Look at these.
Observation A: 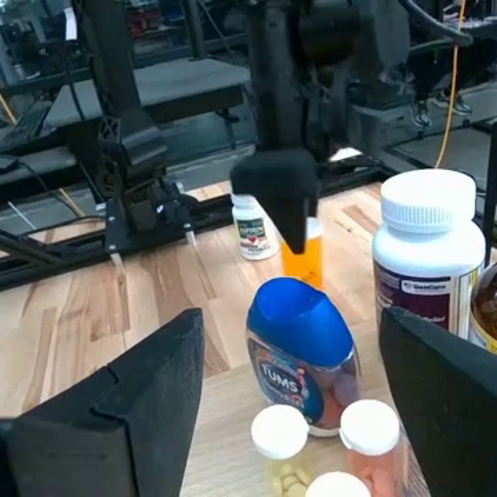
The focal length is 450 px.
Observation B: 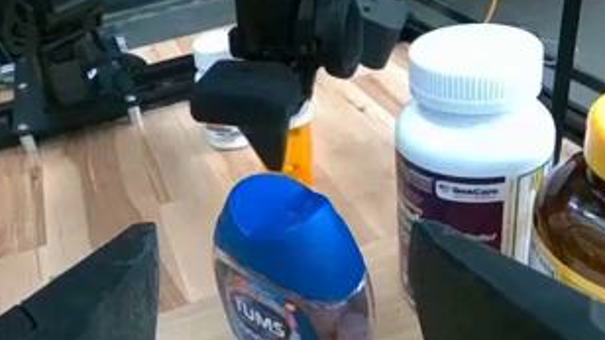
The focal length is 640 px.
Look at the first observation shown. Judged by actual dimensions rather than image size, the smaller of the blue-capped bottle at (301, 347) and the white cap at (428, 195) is the white cap.
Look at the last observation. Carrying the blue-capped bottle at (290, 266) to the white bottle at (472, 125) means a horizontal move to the right in the frame.
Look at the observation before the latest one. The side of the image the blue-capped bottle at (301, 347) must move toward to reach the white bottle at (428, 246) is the right.
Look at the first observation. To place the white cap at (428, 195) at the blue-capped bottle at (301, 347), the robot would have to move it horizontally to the left in the image.
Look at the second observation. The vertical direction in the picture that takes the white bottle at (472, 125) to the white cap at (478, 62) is up.
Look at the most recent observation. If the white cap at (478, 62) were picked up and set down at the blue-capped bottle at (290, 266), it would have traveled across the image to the left.
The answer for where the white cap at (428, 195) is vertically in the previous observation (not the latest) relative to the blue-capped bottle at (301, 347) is up.
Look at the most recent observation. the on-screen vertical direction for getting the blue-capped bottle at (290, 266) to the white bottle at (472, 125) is up
